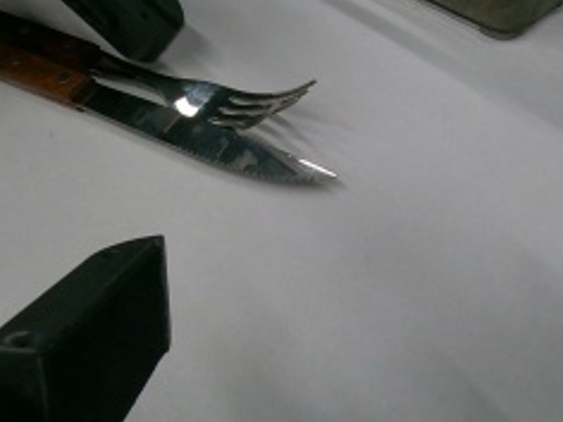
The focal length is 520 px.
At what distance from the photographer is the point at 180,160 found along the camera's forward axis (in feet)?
0.611

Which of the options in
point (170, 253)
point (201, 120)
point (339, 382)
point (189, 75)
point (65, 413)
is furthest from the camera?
point (189, 75)

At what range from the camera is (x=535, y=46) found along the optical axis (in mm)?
201

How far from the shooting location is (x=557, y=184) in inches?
6.16

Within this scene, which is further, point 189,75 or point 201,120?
point 189,75

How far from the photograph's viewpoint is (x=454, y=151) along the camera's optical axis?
6.76 inches

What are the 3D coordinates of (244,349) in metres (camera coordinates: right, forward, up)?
(-0.009, 0.138, -0.037)

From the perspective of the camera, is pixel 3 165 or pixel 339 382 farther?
pixel 3 165

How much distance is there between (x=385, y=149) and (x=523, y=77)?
65mm

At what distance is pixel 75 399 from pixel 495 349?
101 mm

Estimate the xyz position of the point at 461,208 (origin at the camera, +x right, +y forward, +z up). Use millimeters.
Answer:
(56, 156, 1)

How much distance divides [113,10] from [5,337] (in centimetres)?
16.1

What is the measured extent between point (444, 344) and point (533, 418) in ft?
0.087

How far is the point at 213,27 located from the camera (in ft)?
0.779

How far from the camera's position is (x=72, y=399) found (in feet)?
0.218

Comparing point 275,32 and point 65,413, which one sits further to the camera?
point 275,32

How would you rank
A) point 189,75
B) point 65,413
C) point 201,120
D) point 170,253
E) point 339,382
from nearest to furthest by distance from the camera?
point 65,413
point 339,382
point 170,253
point 201,120
point 189,75

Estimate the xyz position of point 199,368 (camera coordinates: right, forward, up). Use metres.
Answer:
(-0.021, 0.137, -0.041)

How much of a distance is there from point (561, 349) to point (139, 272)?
0.105 metres

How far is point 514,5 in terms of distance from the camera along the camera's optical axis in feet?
0.640

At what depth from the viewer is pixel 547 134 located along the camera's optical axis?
17.0 cm

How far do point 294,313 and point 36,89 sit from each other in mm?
146

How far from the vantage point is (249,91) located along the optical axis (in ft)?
0.672
